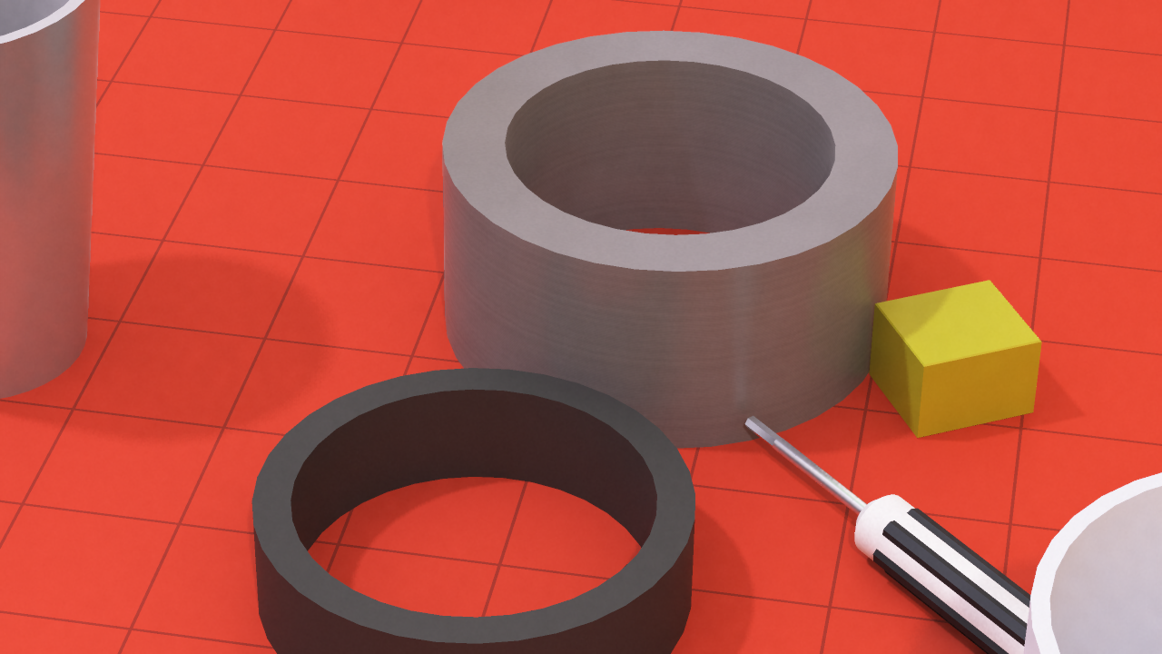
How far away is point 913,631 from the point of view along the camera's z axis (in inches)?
25.58

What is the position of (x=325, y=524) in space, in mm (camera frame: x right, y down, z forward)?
(-55, 43, 674)

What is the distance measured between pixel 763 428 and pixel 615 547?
0.05 metres

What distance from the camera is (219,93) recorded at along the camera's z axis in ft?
2.71

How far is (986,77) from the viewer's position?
0.84 m

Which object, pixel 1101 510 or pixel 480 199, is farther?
pixel 480 199

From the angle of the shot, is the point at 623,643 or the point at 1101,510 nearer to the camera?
the point at 1101,510

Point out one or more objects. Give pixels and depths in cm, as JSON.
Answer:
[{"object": "block", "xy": [954, 358], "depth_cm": 69.5}]

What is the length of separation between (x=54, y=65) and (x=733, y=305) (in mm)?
155

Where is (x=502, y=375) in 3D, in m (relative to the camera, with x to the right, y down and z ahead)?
(-0.017, 0.011, 0.681)

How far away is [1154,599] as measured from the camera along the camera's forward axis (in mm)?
530

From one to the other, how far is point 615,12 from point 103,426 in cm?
22.6

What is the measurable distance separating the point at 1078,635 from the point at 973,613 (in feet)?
0.39

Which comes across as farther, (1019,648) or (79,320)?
(79,320)

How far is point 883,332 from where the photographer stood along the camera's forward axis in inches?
27.99

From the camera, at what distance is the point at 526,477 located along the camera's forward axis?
2.260 ft

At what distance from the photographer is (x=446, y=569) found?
2.180ft

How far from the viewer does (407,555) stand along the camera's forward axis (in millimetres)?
668
